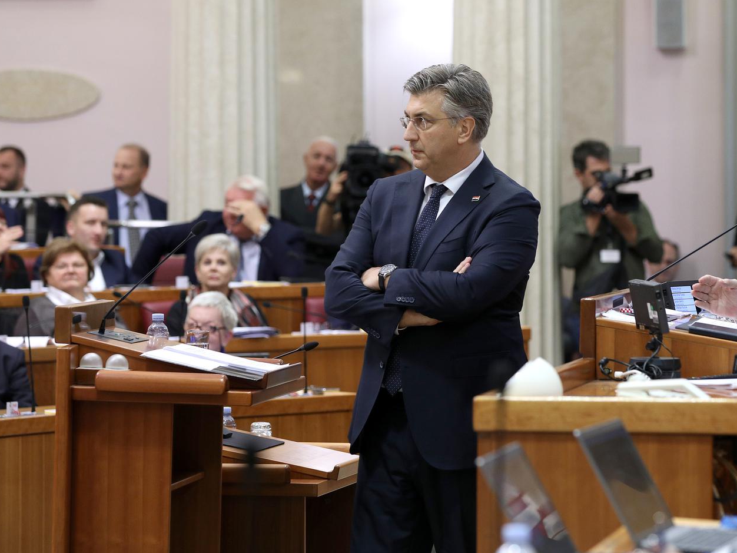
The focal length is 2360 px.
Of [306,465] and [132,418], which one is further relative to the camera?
[306,465]

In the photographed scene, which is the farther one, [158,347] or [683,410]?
[158,347]

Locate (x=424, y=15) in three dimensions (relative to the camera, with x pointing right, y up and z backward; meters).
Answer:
(0.44, 2.05, -18.52)

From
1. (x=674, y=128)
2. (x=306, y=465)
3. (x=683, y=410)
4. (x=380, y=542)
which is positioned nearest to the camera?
(x=683, y=410)

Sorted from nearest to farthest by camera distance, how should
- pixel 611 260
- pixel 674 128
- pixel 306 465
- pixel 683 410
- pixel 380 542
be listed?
pixel 683 410
pixel 380 542
pixel 306 465
pixel 611 260
pixel 674 128

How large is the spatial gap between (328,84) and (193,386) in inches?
520

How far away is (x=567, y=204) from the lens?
1428 centimetres

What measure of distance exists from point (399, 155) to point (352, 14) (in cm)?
480

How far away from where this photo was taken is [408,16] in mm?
18634

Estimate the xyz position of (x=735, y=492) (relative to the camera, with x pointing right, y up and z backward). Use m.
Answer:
(0.68, -0.40, -4.39)

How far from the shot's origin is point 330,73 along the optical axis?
18496mm

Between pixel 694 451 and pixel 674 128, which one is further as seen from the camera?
pixel 674 128

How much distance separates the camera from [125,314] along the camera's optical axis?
11238mm

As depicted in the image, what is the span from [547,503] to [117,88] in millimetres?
16418

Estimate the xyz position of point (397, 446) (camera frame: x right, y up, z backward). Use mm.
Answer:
(65, -380, -5278)

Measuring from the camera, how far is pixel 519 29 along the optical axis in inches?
540

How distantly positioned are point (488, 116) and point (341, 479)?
71.8 inches

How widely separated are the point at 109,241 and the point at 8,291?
11.2ft

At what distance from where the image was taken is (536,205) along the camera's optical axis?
5506 millimetres

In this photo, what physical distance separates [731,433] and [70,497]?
1.94 metres

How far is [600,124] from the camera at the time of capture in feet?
55.7

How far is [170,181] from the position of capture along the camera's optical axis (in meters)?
14.7

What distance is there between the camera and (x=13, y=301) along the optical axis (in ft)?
34.1
